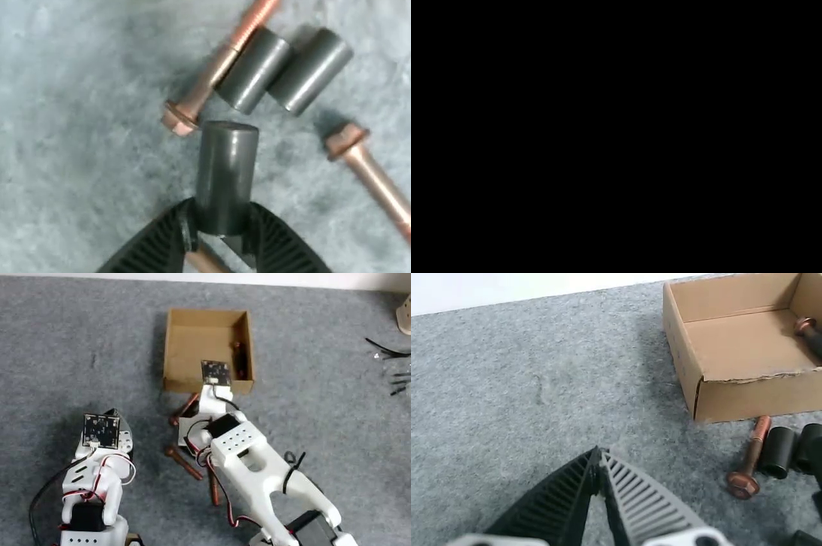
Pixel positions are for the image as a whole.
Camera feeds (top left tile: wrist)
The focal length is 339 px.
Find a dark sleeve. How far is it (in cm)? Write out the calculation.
Position in the image: (225, 173)
Edges: (198, 175), (251, 181)
Apparent size = sqrt((251 - 198)^2 + (181 - 175)^2) = 53 px
True size: about 1.9 cm
Depth = focal length * true size / apparent size = 339 * 1.9 / 53 = 12.2 cm
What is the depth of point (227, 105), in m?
0.16
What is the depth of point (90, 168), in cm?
17.9
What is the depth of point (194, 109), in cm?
15.1
